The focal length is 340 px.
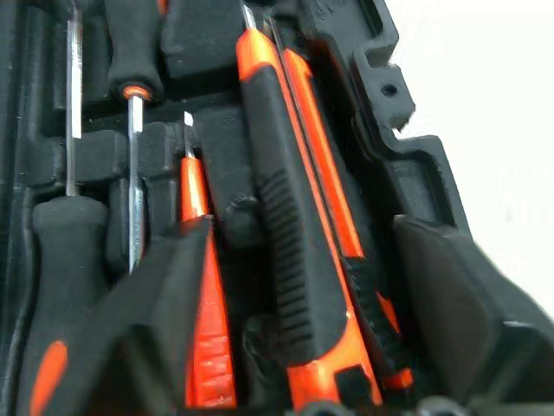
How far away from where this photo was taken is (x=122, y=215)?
109mm

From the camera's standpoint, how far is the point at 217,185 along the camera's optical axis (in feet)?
0.35

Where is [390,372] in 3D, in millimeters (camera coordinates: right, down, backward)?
(26, 38, -78)

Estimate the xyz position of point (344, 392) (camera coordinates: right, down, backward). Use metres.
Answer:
(0.014, 0.037, -0.069)

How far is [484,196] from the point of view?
121mm

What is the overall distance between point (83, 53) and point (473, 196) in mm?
163

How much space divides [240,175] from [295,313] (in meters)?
0.05

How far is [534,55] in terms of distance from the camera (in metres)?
0.14

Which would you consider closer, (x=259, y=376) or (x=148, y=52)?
(x=259, y=376)

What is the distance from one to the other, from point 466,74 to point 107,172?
5.55 inches

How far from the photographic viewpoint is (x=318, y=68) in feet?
0.42

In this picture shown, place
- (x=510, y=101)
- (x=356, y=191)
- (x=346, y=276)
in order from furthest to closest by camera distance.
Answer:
(x=510, y=101) → (x=356, y=191) → (x=346, y=276)

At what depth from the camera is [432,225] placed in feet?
0.31

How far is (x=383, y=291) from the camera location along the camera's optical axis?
0.303 feet

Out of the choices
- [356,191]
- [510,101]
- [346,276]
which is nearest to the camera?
[346,276]

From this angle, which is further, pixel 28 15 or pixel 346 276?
pixel 28 15

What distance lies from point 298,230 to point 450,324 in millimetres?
40

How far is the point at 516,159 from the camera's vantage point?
12.4 centimetres

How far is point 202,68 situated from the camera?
0.13 m

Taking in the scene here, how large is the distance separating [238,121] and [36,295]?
8.3 centimetres

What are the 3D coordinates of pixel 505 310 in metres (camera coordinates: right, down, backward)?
(0.041, 0.019, -0.062)

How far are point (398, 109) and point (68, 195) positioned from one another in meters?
0.11

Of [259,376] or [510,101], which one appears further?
[510,101]
